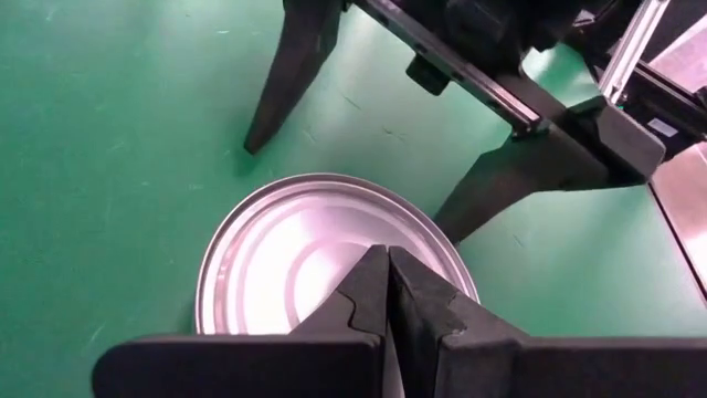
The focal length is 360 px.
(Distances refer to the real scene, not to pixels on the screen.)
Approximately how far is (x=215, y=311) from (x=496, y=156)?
0.359ft

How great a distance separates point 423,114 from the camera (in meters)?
0.178

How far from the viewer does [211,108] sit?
0.420 feet

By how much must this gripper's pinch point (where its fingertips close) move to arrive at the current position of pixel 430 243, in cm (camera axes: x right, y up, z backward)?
(1.4, 0.5, -0.9)

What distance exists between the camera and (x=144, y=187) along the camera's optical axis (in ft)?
0.340

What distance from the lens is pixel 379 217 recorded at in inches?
4.71

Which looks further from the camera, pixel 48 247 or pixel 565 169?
pixel 565 169

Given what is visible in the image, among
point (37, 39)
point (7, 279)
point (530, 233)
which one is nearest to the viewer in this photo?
point (7, 279)

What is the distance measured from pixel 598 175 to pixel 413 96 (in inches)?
3.57

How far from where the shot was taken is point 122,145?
4.24 inches

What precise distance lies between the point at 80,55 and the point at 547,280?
19.2cm

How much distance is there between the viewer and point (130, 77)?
12.2cm

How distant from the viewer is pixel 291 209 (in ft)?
0.360

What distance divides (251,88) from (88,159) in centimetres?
6.2

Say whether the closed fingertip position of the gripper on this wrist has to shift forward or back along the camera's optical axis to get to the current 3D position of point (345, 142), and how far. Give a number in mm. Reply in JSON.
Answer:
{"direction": "forward", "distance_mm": 36}

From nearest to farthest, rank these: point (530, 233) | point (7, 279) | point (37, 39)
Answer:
point (7, 279)
point (37, 39)
point (530, 233)

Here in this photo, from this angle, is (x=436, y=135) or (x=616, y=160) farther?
(x=436, y=135)

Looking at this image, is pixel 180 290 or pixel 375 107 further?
pixel 375 107

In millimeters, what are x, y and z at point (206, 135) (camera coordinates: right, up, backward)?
(-51, 23, -121)

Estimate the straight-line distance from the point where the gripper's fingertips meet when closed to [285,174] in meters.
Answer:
0.048

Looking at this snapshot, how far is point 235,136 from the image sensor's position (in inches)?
4.95

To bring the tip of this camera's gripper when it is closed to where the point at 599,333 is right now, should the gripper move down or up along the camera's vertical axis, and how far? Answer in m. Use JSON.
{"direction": "down", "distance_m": 0.034}

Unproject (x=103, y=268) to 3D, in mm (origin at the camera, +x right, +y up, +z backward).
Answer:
(-64, -17, -89)

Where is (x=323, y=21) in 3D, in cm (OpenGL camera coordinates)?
(-1.2, 6.3, -12.4)

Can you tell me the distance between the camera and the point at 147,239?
0.097 metres

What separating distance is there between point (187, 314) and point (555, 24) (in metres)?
0.157

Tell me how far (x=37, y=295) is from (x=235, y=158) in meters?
0.063
